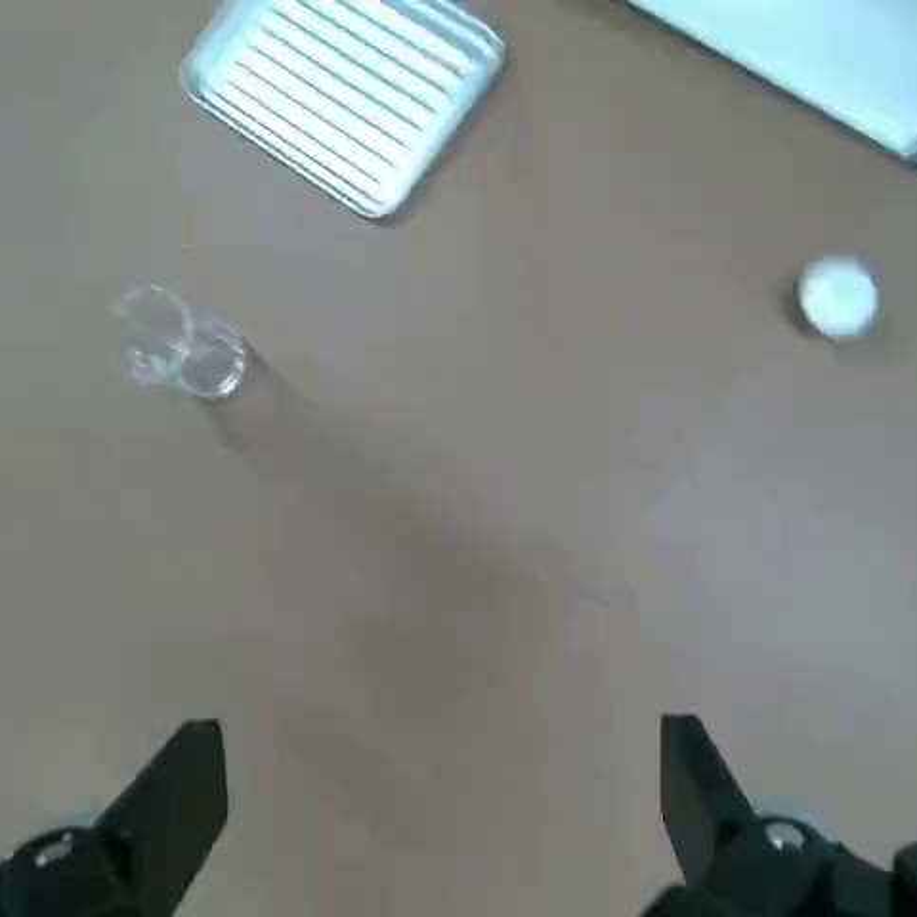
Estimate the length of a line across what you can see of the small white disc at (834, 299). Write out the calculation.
Physical size ≈ 5.2 cm
Edge pixels: (804, 315), (871, 282)
Size in the image = √((871 − 804)² + (315 − 282)²) = 75 px
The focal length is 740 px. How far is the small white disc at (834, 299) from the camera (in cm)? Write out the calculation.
Depth = focal length × physical size / size in the image = 740 × 5.2 / 75 = 51.3 cm
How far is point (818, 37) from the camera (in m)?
0.601
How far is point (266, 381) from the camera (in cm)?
66.4
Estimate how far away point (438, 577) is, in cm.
61.8
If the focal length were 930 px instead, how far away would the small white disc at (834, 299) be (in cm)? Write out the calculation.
Depth = focal length × physical size / size in the image = 930 × 5.2 / 75 = 64.5 cm
